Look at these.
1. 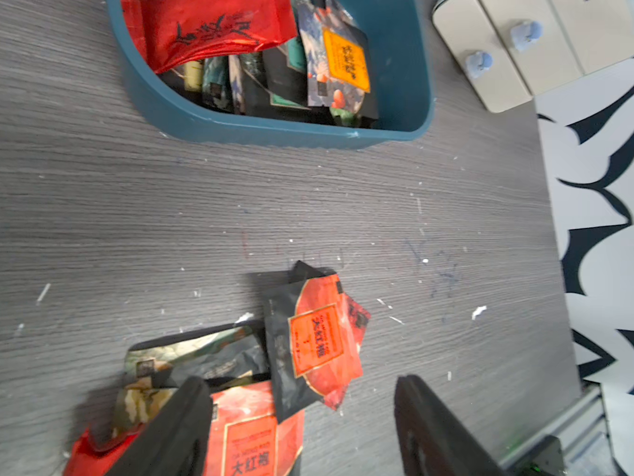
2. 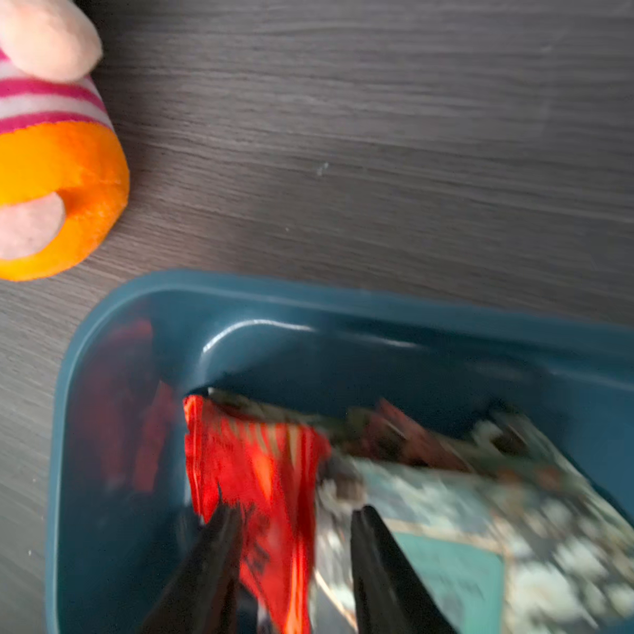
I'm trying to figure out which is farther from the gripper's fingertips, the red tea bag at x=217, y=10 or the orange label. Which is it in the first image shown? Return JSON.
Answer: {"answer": "red tea bag"}
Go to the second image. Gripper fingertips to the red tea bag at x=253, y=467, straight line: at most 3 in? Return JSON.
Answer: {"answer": true}
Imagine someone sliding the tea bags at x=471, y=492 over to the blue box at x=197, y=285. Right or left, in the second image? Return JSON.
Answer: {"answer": "left"}
